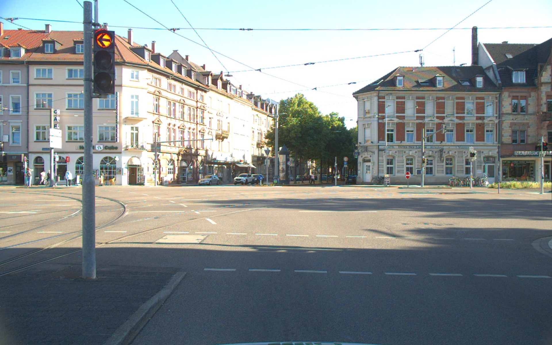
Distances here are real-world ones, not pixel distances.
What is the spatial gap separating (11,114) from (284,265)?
197 feet

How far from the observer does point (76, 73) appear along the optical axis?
5748 centimetres

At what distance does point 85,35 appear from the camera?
19.9 ft

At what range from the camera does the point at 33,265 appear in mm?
6964

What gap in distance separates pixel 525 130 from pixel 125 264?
2427 inches

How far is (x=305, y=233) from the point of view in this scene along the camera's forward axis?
36.0ft

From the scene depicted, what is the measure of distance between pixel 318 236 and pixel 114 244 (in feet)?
14.5

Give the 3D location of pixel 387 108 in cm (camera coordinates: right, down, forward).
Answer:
(1336, -730, 5810)

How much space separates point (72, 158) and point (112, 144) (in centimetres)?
516

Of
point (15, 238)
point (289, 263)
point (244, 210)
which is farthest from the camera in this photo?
point (244, 210)

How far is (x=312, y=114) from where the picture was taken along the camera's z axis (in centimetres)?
6976

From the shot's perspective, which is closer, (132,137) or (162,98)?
(132,137)

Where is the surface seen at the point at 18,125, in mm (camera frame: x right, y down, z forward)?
(-32095, -5125, 56951)

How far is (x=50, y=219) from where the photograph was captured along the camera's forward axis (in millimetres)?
13615

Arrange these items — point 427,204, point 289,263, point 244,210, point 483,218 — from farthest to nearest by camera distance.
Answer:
point 427,204 → point 244,210 → point 483,218 → point 289,263

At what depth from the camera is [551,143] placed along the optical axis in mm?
56893

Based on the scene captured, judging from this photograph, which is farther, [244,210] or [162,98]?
[162,98]

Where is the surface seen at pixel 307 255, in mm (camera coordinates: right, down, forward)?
(486, 1457, 8265)

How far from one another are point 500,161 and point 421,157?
999 cm

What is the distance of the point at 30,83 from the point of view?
57022 mm

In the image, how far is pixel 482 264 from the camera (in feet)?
25.8

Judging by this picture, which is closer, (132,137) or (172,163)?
(132,137)

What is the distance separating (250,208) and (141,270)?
10894 mm
